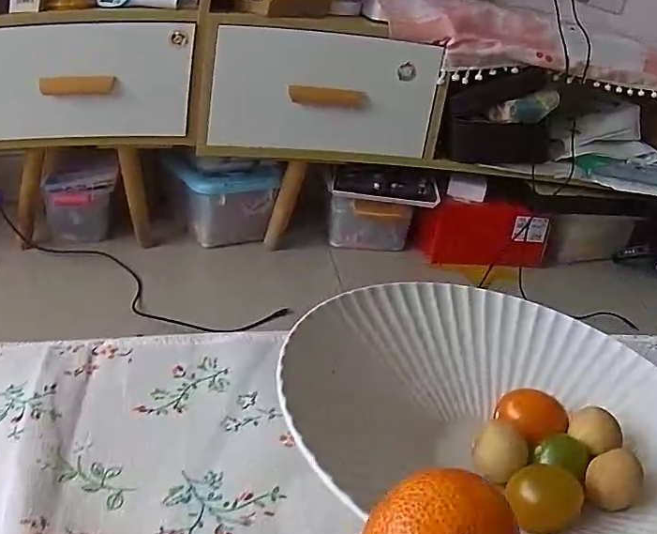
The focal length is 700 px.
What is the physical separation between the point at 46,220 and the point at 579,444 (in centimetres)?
107.1

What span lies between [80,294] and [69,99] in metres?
0.299

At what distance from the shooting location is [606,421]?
0.283m

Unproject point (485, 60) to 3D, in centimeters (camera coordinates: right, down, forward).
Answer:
(24.2, -34.1, 108.3)

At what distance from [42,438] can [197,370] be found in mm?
89

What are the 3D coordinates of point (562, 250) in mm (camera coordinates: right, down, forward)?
(448, -41, 1300)

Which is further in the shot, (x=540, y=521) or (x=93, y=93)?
(x=93, y=93)

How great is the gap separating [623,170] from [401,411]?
1.022m

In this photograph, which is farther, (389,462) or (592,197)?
(592,197)

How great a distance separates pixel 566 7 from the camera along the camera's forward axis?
1.202 metres

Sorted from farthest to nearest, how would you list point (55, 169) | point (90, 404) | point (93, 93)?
1. point (55, 169)
2. point (93, 93)
3. point (90, 404)

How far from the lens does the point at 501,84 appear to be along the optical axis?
43.52 inches

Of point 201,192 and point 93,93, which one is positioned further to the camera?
point 201,192

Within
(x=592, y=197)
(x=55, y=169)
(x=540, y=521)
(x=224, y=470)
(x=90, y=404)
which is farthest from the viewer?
(x=592, y=197)

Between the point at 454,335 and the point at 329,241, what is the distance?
3.069 feet

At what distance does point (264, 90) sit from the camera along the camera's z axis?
1063 mm

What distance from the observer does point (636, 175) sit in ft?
3.845

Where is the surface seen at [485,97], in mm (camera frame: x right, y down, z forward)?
(249, -286, 1112)

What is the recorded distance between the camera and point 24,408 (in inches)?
11.77

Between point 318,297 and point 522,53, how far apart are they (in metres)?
0.521

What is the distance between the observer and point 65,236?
3.782 ft

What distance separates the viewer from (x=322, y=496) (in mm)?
276

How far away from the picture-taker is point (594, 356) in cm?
34.1
